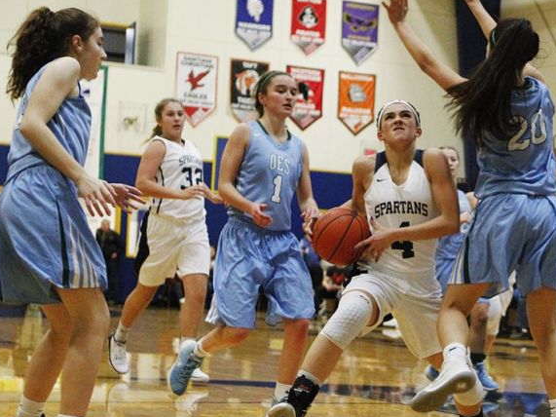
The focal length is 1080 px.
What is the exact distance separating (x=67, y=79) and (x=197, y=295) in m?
3.53

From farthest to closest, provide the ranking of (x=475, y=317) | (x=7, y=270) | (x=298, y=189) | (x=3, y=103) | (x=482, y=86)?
(x=3, y=103) → (x=475, y=317) → (x=298, y=189) → (x=482, y=86) → (x=7, y=270)

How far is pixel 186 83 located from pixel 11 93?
16.7 m

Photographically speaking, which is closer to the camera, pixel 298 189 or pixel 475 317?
pixel 298 189

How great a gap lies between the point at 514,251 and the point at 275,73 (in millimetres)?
1796

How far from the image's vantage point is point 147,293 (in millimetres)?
7447

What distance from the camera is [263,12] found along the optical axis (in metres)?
21.5

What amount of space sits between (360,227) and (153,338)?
6.50 meters

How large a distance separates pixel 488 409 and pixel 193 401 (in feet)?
5.65

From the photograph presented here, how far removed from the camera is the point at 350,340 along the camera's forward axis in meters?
4.78

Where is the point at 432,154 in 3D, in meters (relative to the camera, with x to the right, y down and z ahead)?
(0.71, -0.25, 4.89)

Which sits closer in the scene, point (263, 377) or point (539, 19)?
point (263, 377)

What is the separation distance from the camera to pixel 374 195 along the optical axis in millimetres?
5087

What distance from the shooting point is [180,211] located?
7548 mm

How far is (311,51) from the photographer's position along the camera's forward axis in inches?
863

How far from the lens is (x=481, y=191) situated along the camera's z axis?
4.65 metres

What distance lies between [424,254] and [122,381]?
2.64 metres

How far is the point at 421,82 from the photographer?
2316cm

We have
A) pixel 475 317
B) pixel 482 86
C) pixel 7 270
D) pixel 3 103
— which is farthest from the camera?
pixel 3 103

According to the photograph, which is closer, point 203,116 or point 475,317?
point 475,317

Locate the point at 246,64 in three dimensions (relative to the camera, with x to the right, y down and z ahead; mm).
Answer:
(-615, -2843, 21385)

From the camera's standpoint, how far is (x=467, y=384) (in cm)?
413

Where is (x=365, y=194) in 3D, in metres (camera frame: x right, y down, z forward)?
(0.42, -0.07, 5.15)
